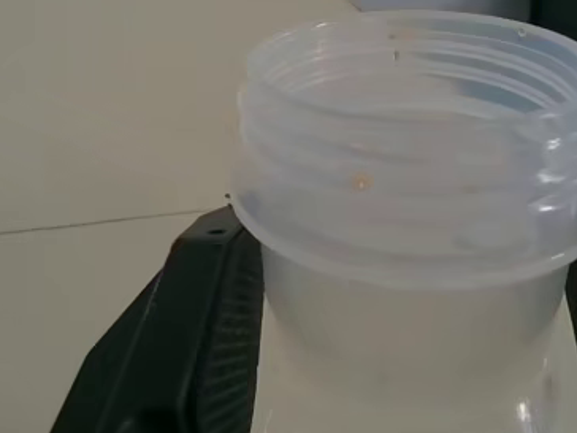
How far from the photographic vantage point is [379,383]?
8.8 cm

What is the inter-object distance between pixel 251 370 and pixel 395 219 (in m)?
0.028

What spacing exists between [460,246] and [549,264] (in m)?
0.012

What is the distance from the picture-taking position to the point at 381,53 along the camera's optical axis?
0.323 feet

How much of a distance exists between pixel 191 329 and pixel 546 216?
1.67 inches

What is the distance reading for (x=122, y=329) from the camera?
0.067m

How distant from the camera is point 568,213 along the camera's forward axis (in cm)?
7.3

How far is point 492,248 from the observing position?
7.2cm

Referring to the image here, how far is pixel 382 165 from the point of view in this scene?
0.228ft

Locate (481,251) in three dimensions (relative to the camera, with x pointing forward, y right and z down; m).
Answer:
(0.071, 0.022, 0.004)

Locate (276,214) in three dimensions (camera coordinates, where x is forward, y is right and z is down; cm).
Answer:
(7.7, -0.1, 0.0)

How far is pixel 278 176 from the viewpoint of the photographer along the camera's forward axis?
0.077 meters

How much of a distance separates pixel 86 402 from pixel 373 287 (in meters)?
0.032

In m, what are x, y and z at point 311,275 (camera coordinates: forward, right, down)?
(0.077, 0.003, 0.007)

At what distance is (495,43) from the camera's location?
0.092 m

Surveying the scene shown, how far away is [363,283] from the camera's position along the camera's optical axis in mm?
73

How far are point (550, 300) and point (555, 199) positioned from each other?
0.053ft

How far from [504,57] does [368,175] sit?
0.036m
